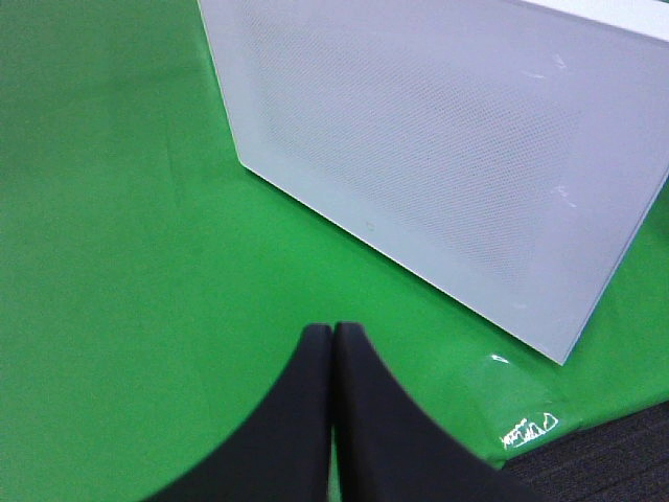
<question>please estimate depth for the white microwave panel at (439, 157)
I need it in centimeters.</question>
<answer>32</answer>
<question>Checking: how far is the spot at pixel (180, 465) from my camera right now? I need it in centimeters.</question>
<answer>34</answer>
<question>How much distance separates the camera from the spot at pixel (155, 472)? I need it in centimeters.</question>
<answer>34</answer>
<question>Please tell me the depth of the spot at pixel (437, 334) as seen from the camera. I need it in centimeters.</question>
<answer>39</answer>
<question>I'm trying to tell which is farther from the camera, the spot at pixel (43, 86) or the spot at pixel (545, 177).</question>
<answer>spot at pixel (43, 86)</answer>
